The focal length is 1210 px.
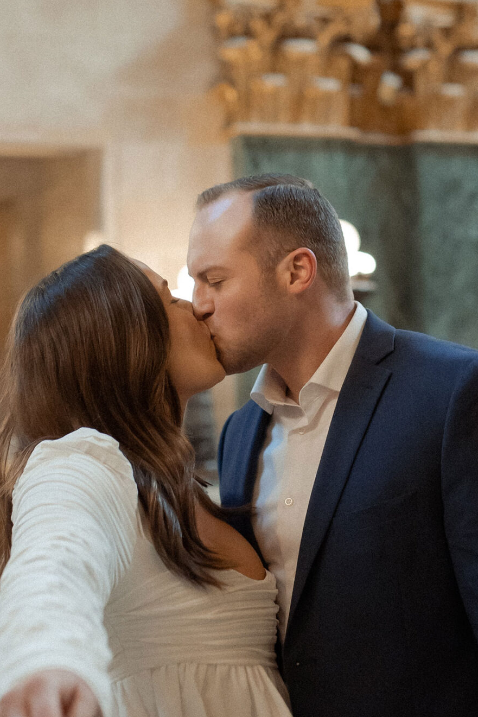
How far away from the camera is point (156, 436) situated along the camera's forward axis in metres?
1.83

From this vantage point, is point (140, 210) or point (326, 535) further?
point (140, 210)

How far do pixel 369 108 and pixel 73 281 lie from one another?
6971 mm

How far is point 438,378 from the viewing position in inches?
73.3

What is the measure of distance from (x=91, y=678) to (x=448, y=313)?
7.39 meters

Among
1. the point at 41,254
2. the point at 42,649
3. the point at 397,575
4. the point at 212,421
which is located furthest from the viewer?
the point at 41,254

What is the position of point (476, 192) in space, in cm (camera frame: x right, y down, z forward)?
(166, -116, 846)

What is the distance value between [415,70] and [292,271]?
6.74 metres

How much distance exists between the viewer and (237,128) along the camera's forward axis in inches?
314

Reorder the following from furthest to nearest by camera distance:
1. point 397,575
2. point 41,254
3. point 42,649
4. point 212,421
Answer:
point 41,254
point 212,421
point 397,575
point 42,649

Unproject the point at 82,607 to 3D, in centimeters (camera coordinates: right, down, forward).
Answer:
(-15, 24, 118)

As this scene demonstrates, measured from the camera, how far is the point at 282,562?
6.56 feet

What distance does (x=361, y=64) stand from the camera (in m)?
8.29

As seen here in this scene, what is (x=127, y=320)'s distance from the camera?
6.07ft

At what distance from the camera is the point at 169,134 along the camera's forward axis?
799cm

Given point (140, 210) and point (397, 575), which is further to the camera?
point (140, 210)

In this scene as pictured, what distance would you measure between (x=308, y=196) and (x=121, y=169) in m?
6.00

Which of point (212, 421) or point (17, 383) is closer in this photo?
point (17, 383)

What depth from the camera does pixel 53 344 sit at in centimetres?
183

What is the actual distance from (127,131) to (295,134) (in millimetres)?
1127

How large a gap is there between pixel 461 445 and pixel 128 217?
20.6 ft

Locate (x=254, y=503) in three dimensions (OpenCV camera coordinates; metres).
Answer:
(0.03, 0.26, 2.14)

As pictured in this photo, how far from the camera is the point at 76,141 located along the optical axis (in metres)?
7.82
